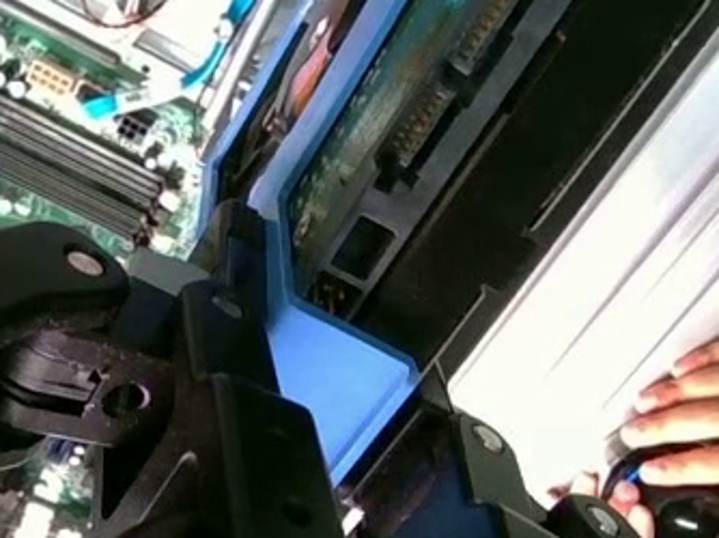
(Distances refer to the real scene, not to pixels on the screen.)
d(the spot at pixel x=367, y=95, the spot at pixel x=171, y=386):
6.4 centimeters
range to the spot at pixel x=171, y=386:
11.0 centimeters
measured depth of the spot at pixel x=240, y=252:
14.5 centimeters
